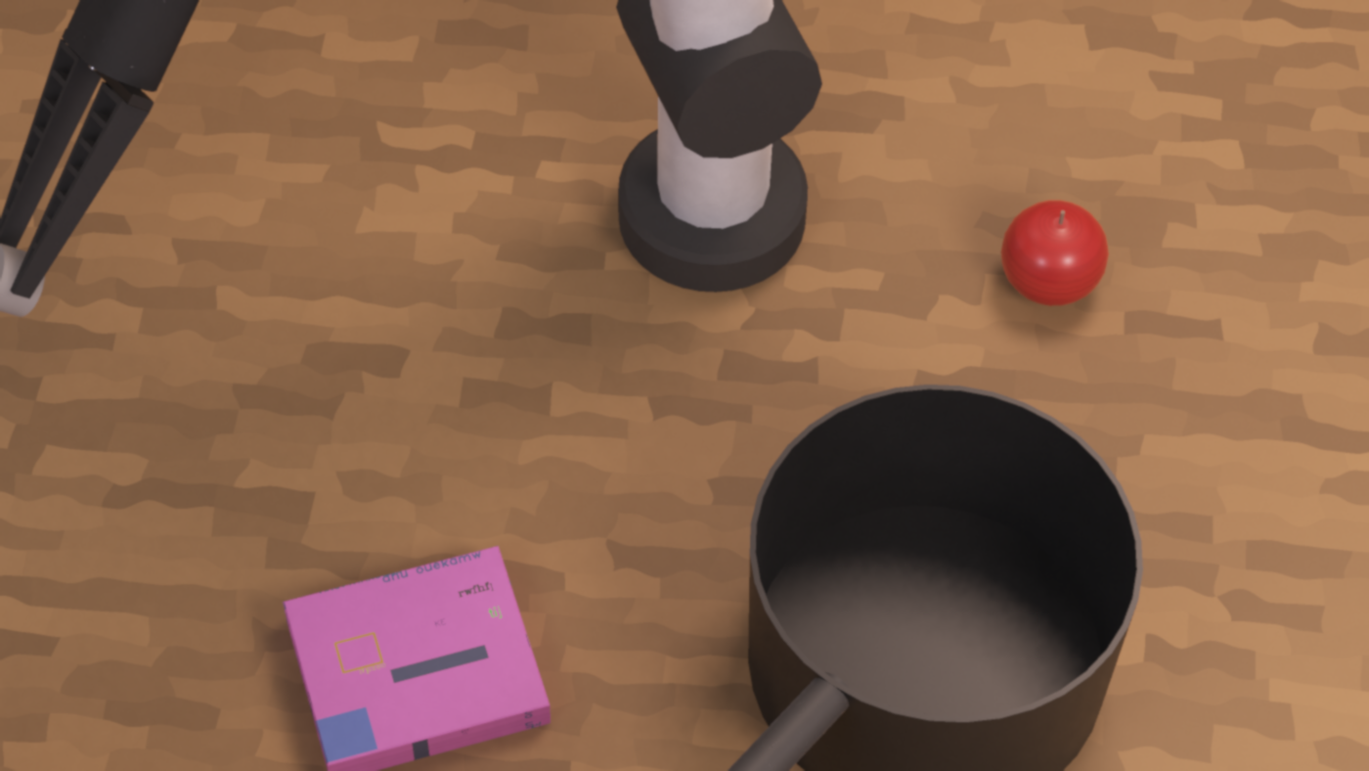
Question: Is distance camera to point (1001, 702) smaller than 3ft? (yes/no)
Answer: No.

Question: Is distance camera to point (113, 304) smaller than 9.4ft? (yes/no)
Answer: Yes.

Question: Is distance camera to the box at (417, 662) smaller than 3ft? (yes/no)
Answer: No.

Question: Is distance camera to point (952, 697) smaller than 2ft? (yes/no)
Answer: No.

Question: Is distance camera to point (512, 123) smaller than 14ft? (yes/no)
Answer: Yes.

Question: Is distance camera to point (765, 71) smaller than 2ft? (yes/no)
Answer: No.

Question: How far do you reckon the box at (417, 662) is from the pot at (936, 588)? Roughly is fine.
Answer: 1ft.

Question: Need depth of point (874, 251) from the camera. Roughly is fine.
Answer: 6ft.

